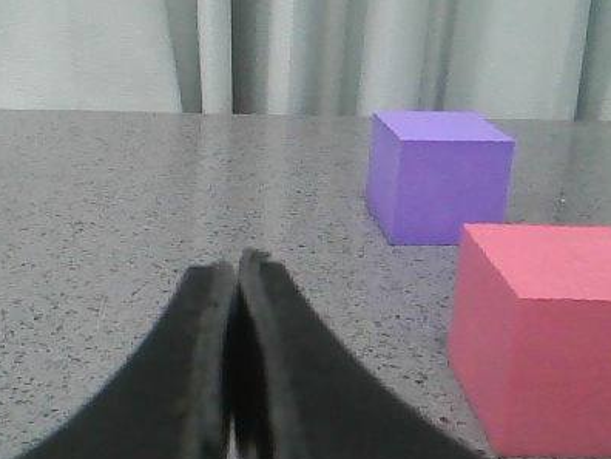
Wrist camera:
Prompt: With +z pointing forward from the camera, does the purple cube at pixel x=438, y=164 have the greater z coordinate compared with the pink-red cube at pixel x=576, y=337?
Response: yes

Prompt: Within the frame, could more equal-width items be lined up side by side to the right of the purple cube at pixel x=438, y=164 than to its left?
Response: no

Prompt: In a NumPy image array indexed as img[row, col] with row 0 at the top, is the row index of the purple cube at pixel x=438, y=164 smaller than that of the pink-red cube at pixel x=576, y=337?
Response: yes

